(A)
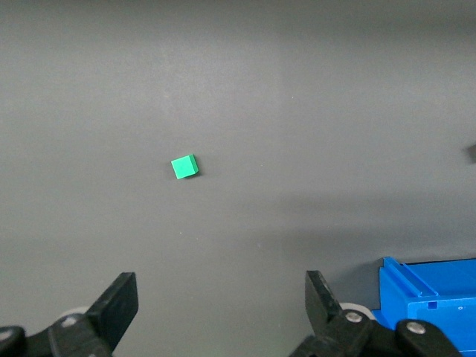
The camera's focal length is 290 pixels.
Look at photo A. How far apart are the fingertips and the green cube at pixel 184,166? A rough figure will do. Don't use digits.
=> Thirty-eight centimetres
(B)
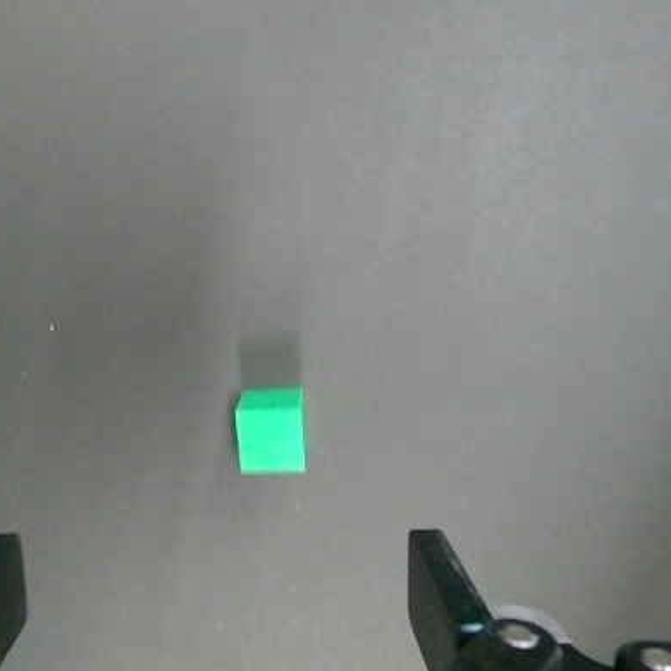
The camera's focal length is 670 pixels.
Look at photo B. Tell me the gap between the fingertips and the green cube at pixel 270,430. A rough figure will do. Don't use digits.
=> Nineteen centimetres
